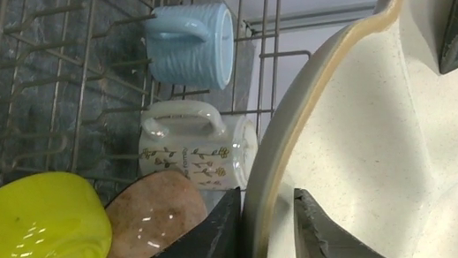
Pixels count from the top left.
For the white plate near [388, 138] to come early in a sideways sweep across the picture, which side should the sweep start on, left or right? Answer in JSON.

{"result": "right"}

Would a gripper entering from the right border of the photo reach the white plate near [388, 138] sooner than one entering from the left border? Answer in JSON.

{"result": "yes"}

